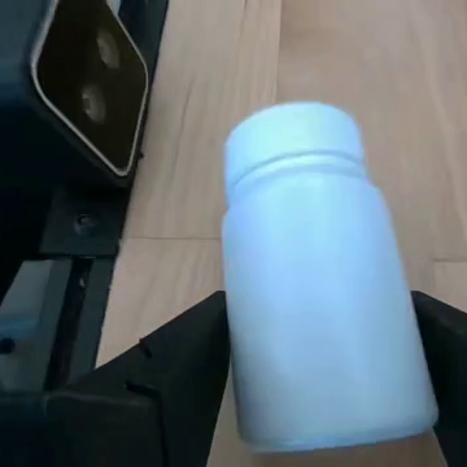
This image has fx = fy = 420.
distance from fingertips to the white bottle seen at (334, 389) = 36 millimetres
